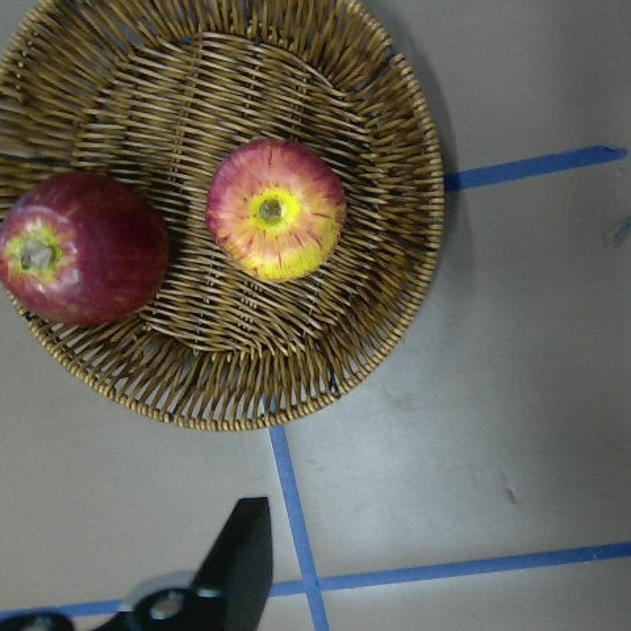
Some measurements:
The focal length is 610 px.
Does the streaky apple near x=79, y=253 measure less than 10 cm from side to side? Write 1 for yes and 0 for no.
1
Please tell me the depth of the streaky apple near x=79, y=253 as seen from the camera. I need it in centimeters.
29.0 cm
